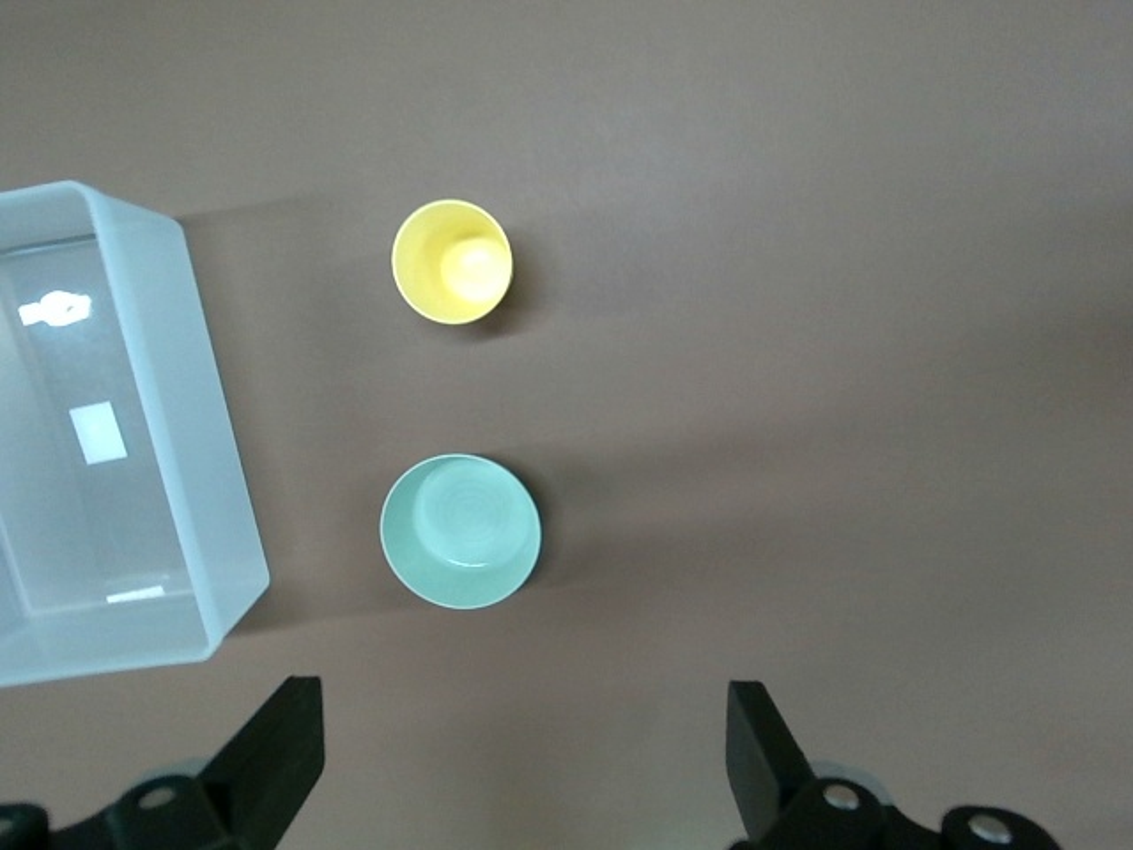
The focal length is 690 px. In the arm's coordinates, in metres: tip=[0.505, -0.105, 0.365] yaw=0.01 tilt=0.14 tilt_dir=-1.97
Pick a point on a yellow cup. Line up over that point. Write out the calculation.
Yellow cup: pixel (450, 257)
Where the gripper would land: (585, 408)
Error right in the picture: about -0.098 m
Error up in the picture: about 0.114 m
Picture right, in the arm's axes = (cos(yaw), sin(yaw)) = (cos(0.01), sin(0.01)) = (1.000, 0.010)
Picture up, in the arm's axes = (-sin(yaw), cos(yaw)) = (-0.010, 1.000)
Move = error right * picture right + error up * picture up = -0.098 * (1.000, 0.010) + 0.114 * (-0.010, 1.000) = (-0.099, 0.113) m
Target = tip + move = (0.505, -0.105) + (-0.099, 0.113) = (0.406, 0.008) m
Length of the move = sqrt((-0.099)^2 + 0.113^2) = 0.150 m
Lined up to begin with (within 0.02 m)? 0.150 >= 0.02, so no
